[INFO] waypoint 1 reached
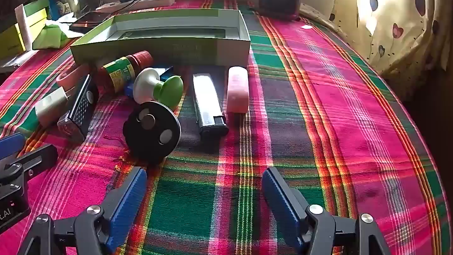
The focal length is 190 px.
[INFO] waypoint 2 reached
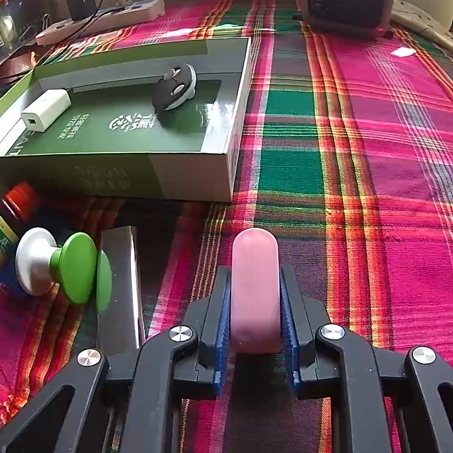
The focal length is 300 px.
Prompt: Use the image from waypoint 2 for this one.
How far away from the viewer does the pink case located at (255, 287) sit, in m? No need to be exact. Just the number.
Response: 0.10

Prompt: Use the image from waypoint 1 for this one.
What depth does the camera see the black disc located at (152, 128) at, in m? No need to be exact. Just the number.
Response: 0.13

